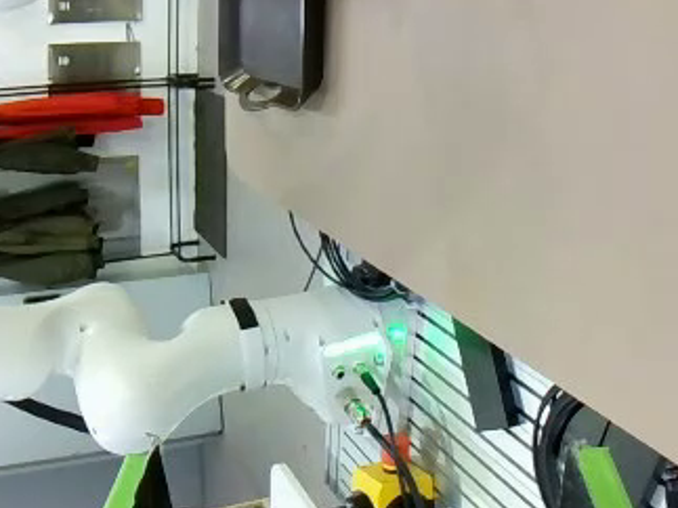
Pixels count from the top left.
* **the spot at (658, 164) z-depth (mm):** 379
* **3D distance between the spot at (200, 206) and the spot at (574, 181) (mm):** 3860
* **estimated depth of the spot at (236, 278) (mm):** 4046
